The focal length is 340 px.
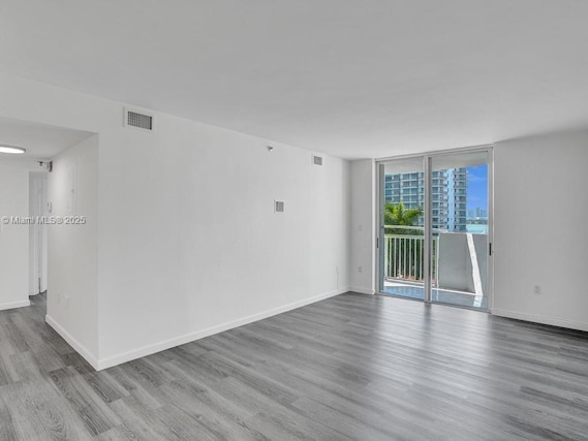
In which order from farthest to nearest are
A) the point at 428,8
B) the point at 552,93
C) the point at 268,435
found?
the point at 552,93 > the point at 268,435 > the point at 428,8

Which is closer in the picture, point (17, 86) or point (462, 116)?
point (17, 86)

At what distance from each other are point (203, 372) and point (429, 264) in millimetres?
4076

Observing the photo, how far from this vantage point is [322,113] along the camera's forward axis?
3.53 metres

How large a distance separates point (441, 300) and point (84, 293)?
5.14 metres

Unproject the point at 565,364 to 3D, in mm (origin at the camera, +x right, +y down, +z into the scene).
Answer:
(2598, 1377, 3330)

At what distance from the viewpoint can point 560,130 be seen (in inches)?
168

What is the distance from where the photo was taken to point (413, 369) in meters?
3.13

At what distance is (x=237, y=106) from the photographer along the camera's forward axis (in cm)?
331

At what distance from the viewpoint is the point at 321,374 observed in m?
3.00

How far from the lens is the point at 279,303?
4.96 meters

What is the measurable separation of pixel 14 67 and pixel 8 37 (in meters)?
0.49

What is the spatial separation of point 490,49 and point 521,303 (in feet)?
12.7

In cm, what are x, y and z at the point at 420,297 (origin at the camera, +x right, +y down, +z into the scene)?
(212, 131, 577)

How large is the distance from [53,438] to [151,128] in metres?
2.66

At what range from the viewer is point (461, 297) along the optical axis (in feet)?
18.5

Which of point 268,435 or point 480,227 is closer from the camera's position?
point 268,435

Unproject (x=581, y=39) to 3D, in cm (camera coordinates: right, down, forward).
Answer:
(172, -109, 209)

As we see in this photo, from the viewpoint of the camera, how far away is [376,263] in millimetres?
6220

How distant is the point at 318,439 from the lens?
212 cm

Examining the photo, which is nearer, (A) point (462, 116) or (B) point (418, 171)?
(A) point (462, 116)

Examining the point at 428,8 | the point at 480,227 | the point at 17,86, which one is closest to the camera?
the point at 428,8

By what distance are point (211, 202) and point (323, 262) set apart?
260 cm
